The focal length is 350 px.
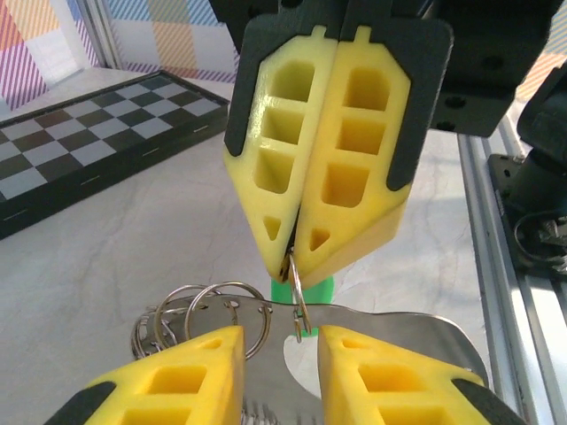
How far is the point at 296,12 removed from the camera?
0.09 m

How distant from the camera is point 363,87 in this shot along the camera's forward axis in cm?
8.7

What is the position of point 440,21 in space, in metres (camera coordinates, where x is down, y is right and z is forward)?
(-0.043, 0.037, 0.078)

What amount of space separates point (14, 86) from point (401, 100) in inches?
28.65

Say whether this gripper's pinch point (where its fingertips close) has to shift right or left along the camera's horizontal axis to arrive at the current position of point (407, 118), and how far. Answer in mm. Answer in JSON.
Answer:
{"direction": "right", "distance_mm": 29}

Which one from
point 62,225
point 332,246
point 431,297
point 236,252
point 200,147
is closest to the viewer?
point 332,246

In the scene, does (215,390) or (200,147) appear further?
(200,147)

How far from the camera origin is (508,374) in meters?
0.26

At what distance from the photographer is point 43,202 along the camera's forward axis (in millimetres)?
373

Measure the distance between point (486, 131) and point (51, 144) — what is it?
0.46m

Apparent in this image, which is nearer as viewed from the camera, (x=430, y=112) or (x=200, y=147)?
(x=430, y=112)

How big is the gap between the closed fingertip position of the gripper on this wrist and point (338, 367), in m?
0.03

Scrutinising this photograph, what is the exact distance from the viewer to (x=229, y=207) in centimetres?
39.8

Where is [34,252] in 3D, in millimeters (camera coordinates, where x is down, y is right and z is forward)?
(40, -248, 349)

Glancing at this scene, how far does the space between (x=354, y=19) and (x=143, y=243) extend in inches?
12.88

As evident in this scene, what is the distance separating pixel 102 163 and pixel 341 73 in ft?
1.27

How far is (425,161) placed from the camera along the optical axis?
1.525ft

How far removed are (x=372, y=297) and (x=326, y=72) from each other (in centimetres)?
26.0

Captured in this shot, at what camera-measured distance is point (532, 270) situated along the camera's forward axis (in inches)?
12.82

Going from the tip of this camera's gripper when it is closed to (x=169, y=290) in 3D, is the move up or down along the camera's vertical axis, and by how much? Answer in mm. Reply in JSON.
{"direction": "down", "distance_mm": 35}

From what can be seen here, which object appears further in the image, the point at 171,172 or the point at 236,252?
the point at 171,172

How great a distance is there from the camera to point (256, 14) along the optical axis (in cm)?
11.3

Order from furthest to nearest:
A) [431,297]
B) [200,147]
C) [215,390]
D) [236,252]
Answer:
1. [200,147]
2. [236,252]
3. [431,297]
4. [215,390]

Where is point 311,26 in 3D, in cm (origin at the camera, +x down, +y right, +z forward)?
(-4.8, 0.8, 8.8)

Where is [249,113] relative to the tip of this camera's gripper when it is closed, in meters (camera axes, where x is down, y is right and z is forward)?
(-0.062, -0.009, 0.000)

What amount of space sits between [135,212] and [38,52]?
0.46 meters

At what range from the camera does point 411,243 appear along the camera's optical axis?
1.175 feet
